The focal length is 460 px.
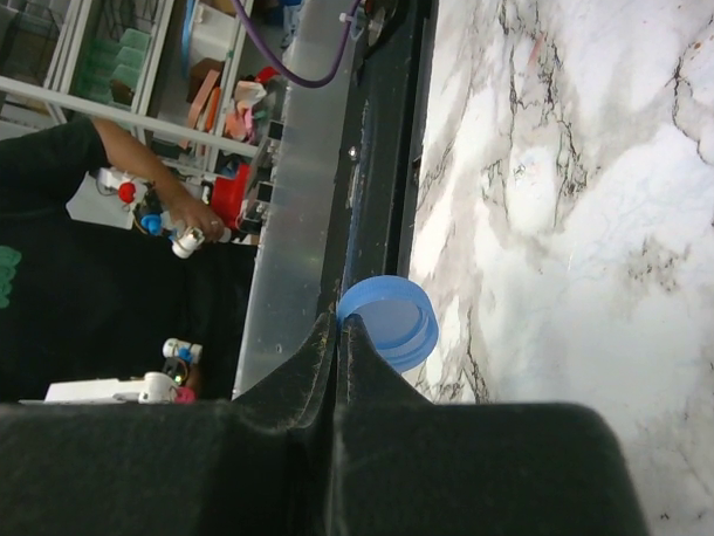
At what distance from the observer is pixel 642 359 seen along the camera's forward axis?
115mm

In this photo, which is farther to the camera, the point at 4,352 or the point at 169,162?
the point at 169,162

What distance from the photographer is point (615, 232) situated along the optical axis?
0.129 m

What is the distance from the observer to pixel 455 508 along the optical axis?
30mm

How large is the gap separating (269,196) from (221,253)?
10.85 inches

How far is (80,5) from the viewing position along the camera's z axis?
1854 millimetres

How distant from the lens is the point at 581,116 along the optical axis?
5.89 inches

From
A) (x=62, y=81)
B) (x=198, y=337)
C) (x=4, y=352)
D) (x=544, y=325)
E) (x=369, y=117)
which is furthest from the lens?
(x=62, y=81)

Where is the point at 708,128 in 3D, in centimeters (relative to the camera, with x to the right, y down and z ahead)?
(8.5, -3.4, 11.0)

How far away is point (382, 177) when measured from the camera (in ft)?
1.035

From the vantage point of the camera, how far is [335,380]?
0.322ft

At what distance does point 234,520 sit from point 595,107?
15.5 cm

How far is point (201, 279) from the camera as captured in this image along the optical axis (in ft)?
3.200

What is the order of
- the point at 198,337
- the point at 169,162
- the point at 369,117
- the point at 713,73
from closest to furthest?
the point at 713,73 → the point at 369,117 → the point at 198,337 → the point at 169,162

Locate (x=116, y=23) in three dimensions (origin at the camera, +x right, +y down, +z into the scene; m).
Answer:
(-1.090, -1.106, 2.060)

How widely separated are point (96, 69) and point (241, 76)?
24.46 inches

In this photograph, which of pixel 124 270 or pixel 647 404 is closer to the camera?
pixel 647 404

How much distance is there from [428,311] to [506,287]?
44 millimetres

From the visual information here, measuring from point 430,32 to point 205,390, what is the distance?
84.5 centimetres

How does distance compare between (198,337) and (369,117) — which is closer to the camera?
(369,117)

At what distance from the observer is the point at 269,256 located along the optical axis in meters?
0.700

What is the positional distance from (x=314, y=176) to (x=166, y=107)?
1991mm

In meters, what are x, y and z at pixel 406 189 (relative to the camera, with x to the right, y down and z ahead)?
(0.031, -0.050, 0.291)
